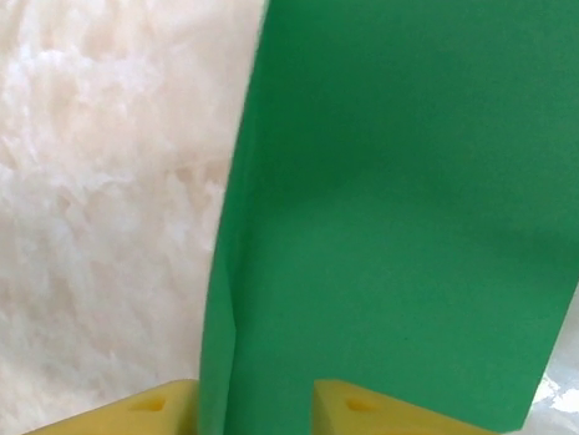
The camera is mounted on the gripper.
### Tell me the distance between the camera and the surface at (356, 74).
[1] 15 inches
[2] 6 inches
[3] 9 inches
2

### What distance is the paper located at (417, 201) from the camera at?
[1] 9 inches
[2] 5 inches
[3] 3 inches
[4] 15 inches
2

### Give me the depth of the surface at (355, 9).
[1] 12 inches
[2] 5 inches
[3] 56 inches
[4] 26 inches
2

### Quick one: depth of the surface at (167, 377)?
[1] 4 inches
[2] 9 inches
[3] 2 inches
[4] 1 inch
2

